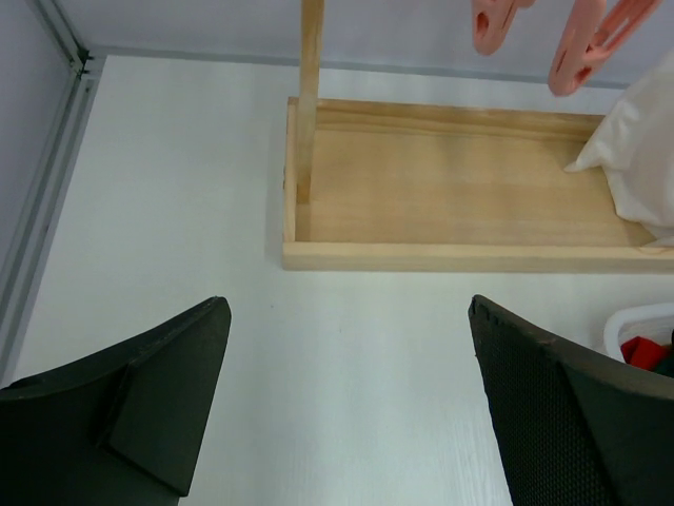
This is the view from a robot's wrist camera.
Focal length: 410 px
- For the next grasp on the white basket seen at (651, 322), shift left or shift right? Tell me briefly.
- Should be right.
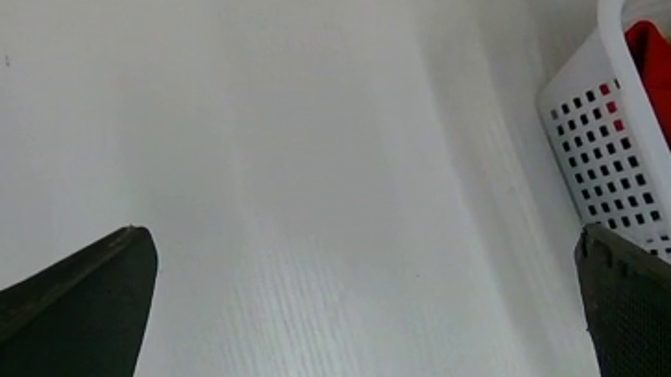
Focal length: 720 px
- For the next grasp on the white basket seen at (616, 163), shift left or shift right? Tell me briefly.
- Should be right.
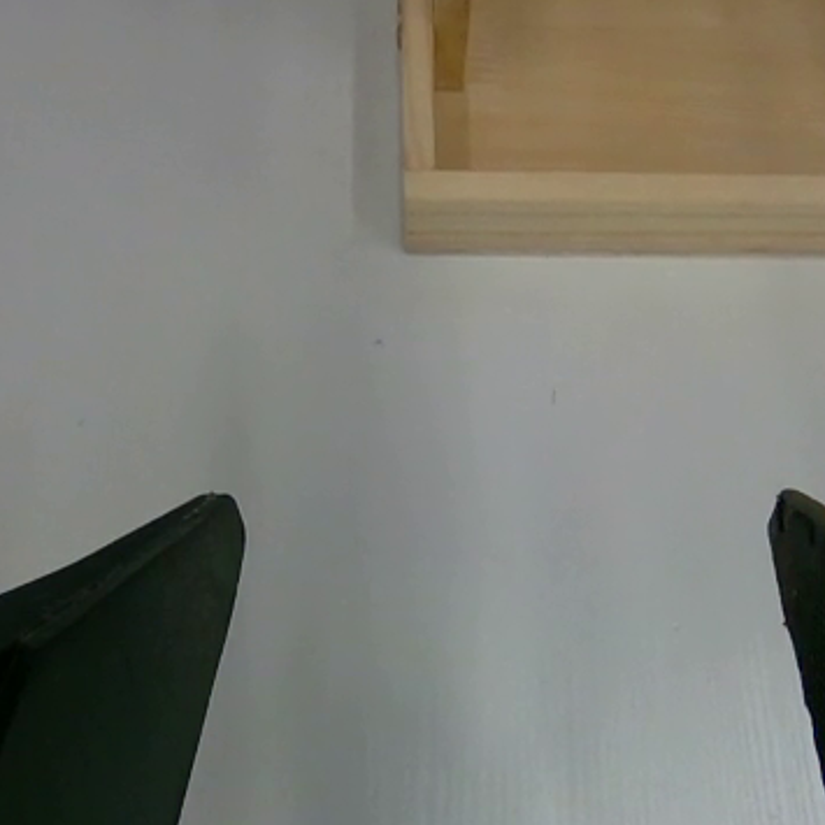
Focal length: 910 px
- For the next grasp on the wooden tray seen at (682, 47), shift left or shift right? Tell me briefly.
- Should be right.
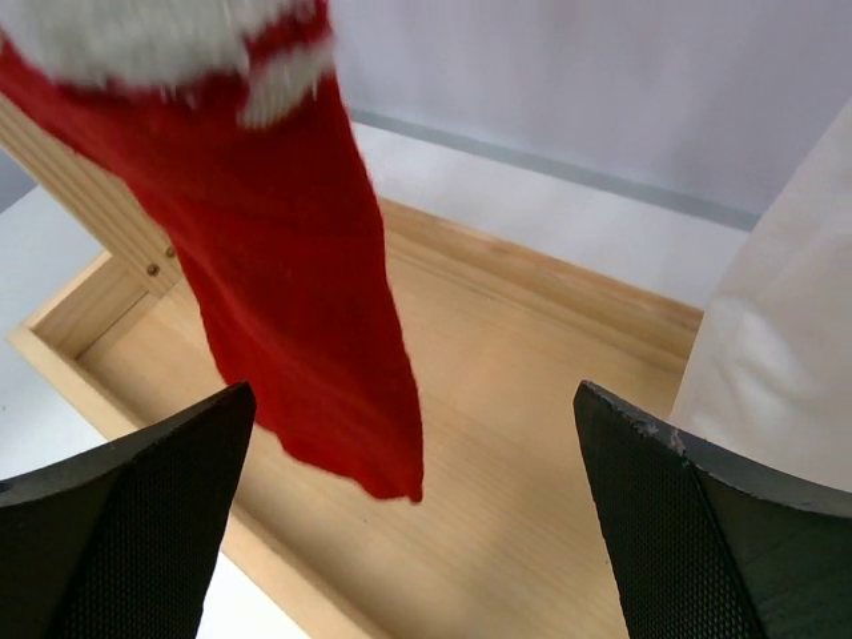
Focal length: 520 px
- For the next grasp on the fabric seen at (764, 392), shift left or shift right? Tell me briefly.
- Should be right.
